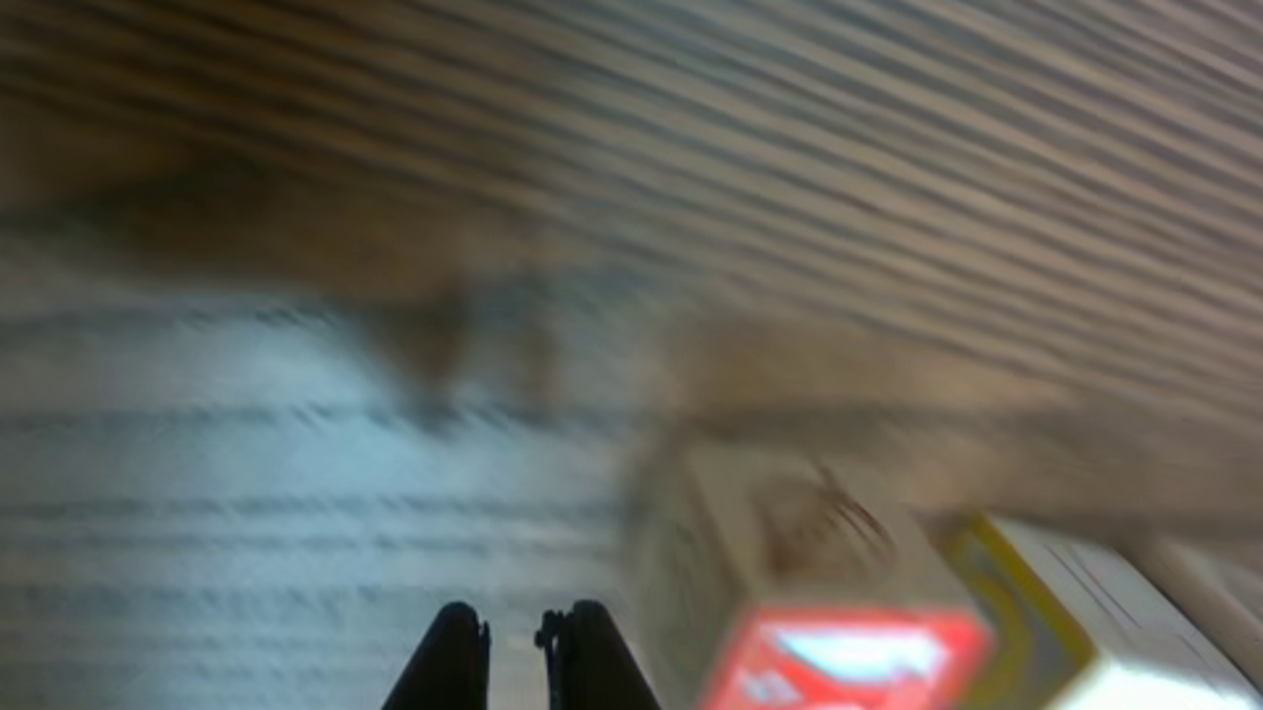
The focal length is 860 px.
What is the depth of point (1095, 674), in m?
0.105
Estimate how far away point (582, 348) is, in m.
0.106
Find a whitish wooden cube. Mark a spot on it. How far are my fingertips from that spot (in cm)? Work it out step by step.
Where the fingertips would meet: at (501, 649), depth ≈ 9.5 cm
Whitish wooden cube: at (1106, 700), depth ≈ 10.7 cm
Ahead = object depth - fingertip depth = 10.7 - 9.5 = 1.2 cm
Right of the fingertips ≈ 7.6 cm
Down from the fingertips ≈ 1.1 cm
Straight-line distance = √(ahead² + right² + down²) = √(1.2² + 7.6² + 1.1²) = 7.8 cm
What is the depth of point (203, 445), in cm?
10.7
